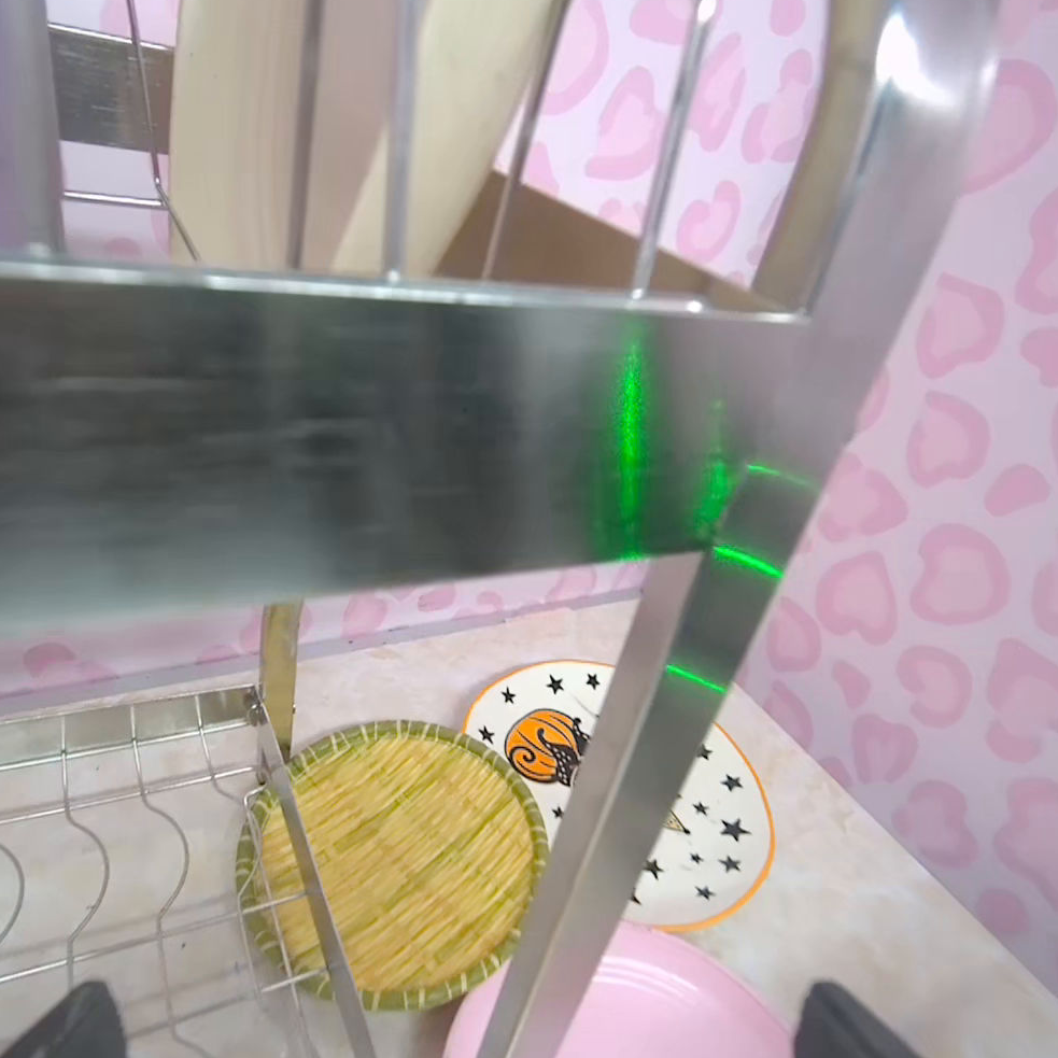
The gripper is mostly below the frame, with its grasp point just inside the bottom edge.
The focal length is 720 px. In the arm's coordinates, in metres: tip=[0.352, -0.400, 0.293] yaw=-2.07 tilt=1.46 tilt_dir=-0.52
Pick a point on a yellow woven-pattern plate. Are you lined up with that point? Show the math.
Yellow woven-pattern plate: at (424, 820)
Spot straight below the gripper: below the picture
Error right in the picture ≈ 0.031 m
Error up in the picture ≈ 0.256 m
Picture right, in the arm's axes = (cos(yaw), sin(yaw)) = (cos(-2.07), sin(-2.07)) = (-0.479, -0.878)
Picture up, in the arm's axes = (-sin(yaw), cos(yaw)) = (0.878, -0.479)
Move = error right × picture right + error up × picture up = 0.031 × (-0.479, -0.878) + 0.256 × (0.878, -0.479) = (0.210, -0.150) m
Target = tip + move = (0.352, -0.400) + (0.210, -0.150) = (0.562, -0.550) m
Length of the move = √(0.210² + (-0.150)²) = 0.258 m
Lined up (within 0.02 m)? 0.258 ≥ 0.02, so no
